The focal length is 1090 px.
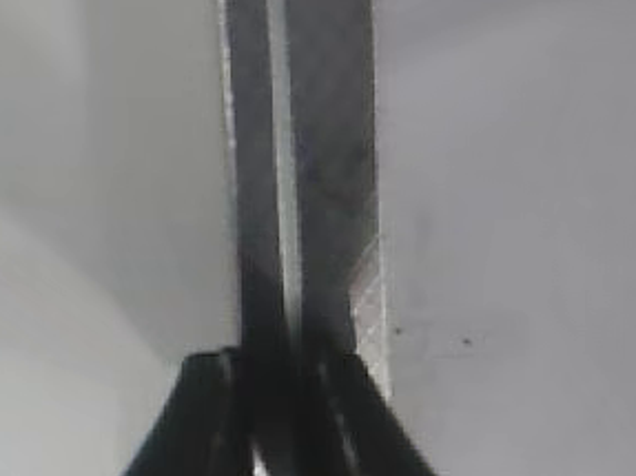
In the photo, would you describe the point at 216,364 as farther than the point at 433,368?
No

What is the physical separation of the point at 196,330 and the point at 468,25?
0.157 ft

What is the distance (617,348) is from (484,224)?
0.02m

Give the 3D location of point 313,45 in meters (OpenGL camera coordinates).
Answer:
(0.000, 0.021, -0.117)

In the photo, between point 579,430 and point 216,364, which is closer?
point 216,364

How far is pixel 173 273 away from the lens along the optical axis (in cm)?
12.8

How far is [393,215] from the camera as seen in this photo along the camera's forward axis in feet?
0.42

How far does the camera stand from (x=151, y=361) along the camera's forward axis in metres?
0.13

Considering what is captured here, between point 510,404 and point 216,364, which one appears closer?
point 216,364

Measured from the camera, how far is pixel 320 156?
120 millimetres

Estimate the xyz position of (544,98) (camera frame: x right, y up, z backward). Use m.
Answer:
(0.025, 0.016, -0.124)

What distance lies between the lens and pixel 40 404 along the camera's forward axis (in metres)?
0.13

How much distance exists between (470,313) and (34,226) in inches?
2.05

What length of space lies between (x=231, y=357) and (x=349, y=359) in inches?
0.49

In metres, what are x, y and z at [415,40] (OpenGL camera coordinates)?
(0.011, 0.022, -0.120)

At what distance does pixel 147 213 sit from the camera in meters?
0.12

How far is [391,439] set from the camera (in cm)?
9.8

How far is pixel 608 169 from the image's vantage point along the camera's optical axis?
127 mm

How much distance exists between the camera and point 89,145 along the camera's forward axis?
0.12 meters

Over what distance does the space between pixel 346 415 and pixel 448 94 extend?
0.04m
